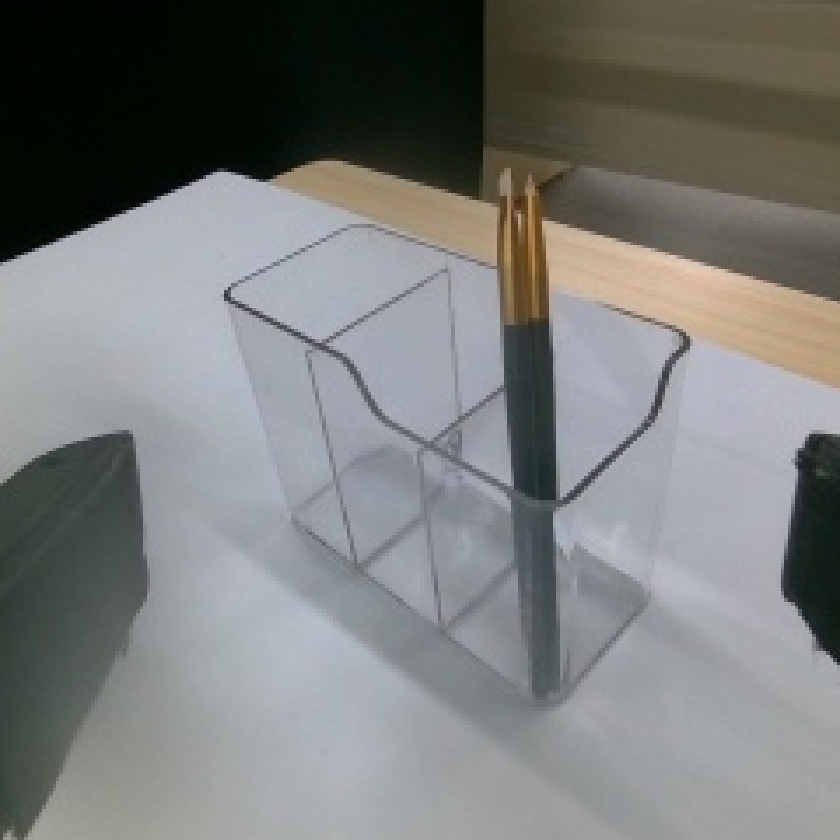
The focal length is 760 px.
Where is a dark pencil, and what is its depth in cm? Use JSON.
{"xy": [519, 225], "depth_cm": 20.6}
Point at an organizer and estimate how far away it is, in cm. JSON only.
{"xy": [442, 512], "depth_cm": 20.3}
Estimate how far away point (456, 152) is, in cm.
137.4
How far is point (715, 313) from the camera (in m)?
0.412
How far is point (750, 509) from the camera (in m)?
0.274
